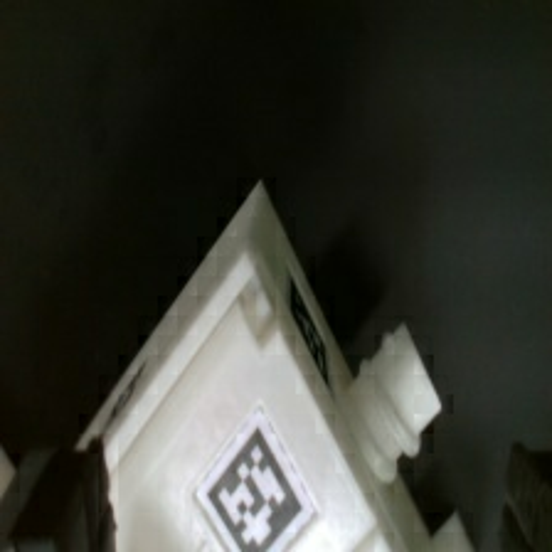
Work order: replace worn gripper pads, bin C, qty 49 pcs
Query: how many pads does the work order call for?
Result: The work order calls for 49 pcs.
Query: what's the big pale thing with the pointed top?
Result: It looks like a white model house with a peaked roof.
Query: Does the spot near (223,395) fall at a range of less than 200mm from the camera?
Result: yep
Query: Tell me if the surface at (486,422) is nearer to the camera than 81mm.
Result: nope
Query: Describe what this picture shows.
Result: A white house-shaped object with a pitched roof, a chimney-like part on its right side and square black-and-white markers on it, against a dark background.
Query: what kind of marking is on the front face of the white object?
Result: A black and white square fiducial-style code.
